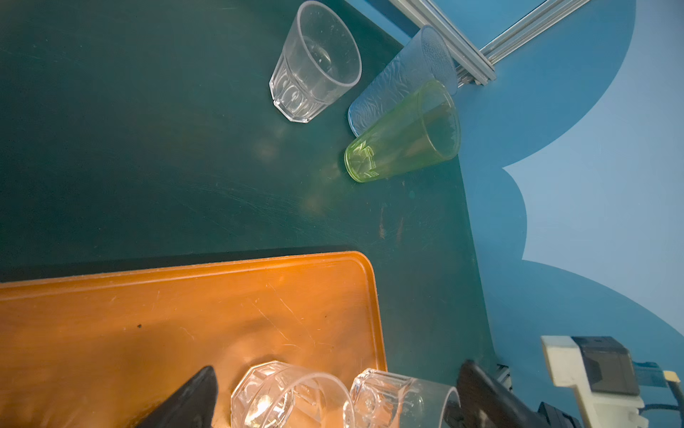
**Need the left-right offset of the orange tray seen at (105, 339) wrt the fingertips. A rough figure will do.**
168 millimetres left

**Tell me how much farther the gripper must advance to line up with the orange tray. A rough figure will do.**
66 millimetres

